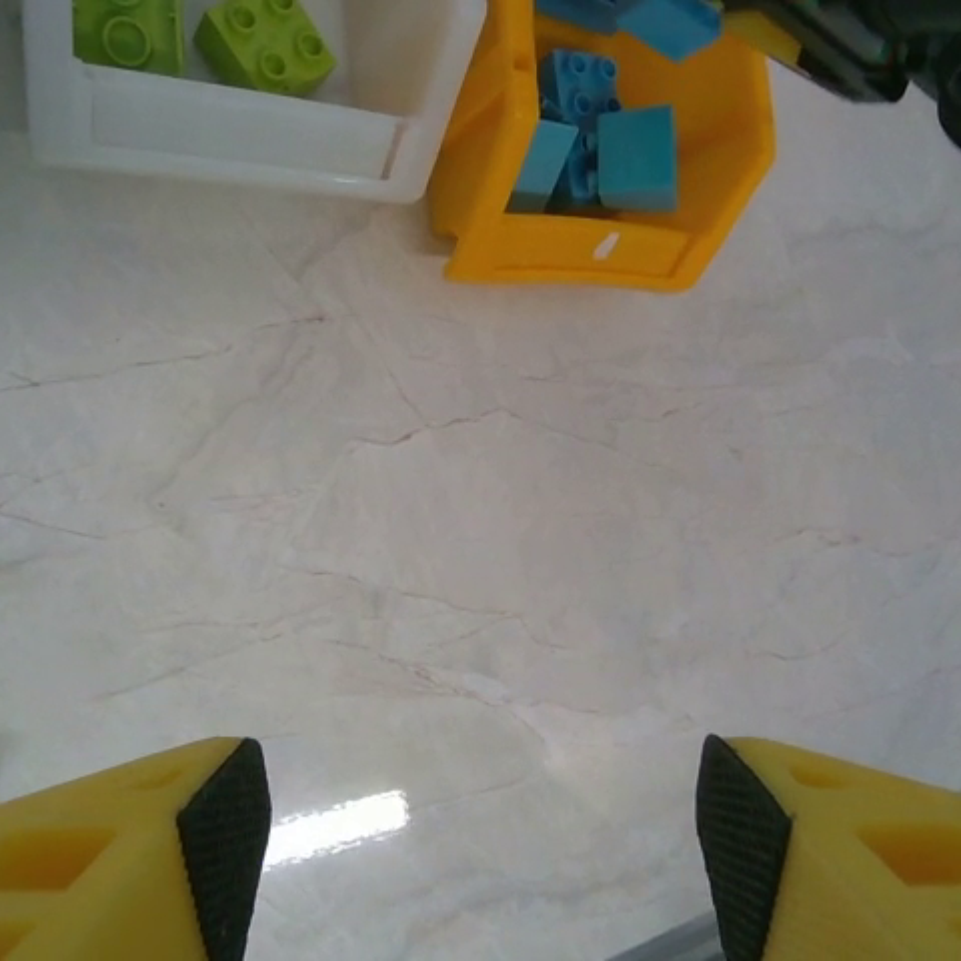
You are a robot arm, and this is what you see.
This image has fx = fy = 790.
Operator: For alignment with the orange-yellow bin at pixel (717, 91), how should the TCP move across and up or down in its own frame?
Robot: 9.4 centimeters to the right, 7.6 centimeters up.
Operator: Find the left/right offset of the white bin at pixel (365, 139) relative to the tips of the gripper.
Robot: 3.6 centimeters to the left.
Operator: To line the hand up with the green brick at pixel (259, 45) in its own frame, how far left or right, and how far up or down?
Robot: 7.1 centimeters to the left, 8.9 centimeters up.
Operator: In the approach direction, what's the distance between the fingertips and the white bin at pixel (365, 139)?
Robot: 20.4 centimeters.
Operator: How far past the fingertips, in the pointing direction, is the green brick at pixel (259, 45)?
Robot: 22.1 centimeters.
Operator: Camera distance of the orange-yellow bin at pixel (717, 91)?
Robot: 30.5 centimeters.
